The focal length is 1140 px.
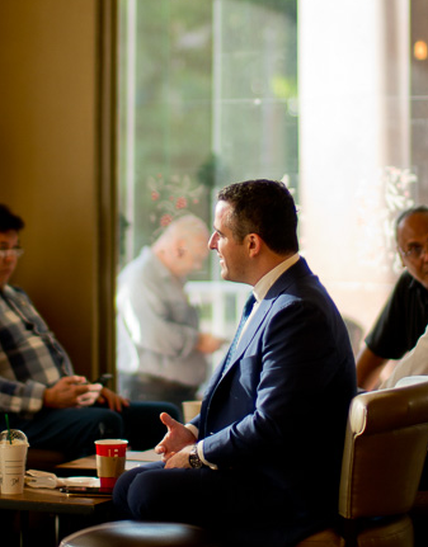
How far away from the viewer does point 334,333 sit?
309 centimetres

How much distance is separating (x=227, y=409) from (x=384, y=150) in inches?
89.6

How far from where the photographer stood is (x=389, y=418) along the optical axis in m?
2.91

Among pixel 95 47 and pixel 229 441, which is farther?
pixel 95 47

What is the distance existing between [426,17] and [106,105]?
59.3 inches

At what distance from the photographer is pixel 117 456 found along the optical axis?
3.35 meters

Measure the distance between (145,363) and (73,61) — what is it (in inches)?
56.9

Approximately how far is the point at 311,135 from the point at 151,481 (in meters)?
2.53

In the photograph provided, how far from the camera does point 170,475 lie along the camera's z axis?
3.07 meters

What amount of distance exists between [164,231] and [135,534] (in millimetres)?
2672

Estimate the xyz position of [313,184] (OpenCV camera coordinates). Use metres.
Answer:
(0.45, -0.41, 5.22)

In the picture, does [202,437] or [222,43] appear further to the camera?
[222,43]

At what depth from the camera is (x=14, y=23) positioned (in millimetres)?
5347

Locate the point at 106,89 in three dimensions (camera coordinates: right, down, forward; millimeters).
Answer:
(-501, -854, 5289)

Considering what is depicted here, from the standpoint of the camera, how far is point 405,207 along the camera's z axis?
16.8 feet

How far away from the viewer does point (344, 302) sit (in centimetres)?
520

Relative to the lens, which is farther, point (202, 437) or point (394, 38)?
point (394, 38)

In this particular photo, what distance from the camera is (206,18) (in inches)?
210

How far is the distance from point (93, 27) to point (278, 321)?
2643mm

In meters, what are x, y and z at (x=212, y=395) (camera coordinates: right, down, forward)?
(0.00, 0.35, 3.23)

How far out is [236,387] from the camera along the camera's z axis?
126 inches
